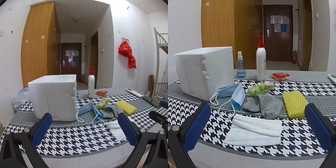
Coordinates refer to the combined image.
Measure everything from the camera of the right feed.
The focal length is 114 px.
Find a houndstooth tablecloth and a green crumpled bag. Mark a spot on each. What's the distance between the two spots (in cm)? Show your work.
Houndstooth tablecloth: at (303, 141), depth ≈ 19.0 cm
Green crumpled bag: at (259, 88), depth ≈ 35.9 cm
Difference in the image plane ≈ 12.9 cm
Depth difference = 35.9 - 19.0 = 16.9 cm
Total distance = sqrt(difference in the image plane^2 + depth difference^2) = sqrt(12.9^2 + 16.9^2) = 21.3 cm
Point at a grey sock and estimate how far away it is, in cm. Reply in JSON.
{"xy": [268, 106], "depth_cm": 29.0}
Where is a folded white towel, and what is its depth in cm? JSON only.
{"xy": [255, 130], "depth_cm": 22.7}
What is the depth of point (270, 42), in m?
3.869
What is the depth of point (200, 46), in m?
1.616
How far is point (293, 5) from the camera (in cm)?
330.7
